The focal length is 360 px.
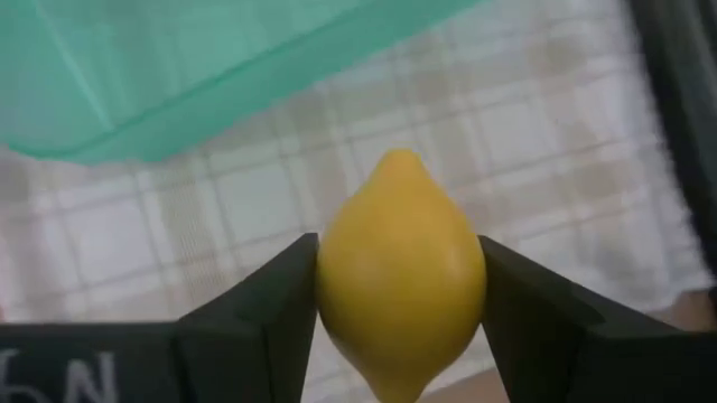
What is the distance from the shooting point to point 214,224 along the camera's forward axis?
18.2 centimetres

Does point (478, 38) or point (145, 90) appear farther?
point (478, 38)

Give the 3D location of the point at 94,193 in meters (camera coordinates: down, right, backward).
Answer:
(-0.002, -0.128, -0.175)

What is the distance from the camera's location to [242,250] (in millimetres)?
183

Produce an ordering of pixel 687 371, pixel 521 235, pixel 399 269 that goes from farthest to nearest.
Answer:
pixel 521 235
pixel 399 269
pixel 687 371

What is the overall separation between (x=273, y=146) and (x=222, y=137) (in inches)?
1.04

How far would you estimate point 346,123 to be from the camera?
19.7 cm

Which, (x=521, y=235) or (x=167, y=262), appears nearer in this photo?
(x=167, y=262)

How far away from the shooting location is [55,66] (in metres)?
0.177

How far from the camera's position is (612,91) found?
0.217 metres

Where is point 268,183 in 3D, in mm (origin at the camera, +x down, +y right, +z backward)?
(-8, -46, -188)

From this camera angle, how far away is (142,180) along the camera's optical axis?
0.586ft

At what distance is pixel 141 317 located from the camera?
0.565 ft

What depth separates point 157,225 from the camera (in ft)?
0.582

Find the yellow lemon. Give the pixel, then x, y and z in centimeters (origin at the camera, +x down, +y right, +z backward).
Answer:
(400, 274), at (1.7, 0.9, -8.0)

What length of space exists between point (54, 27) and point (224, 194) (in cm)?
11.8

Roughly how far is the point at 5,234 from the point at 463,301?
0.650 ft

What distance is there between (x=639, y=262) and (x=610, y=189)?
0.045 meters
